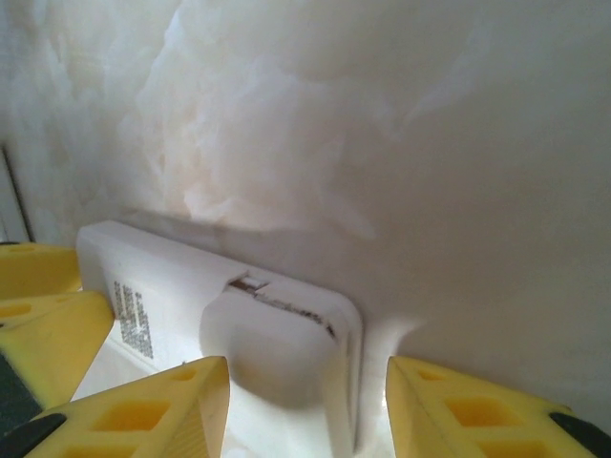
- the battery cover at [267, 339] sideways correction: 1.0 centimetres to the left
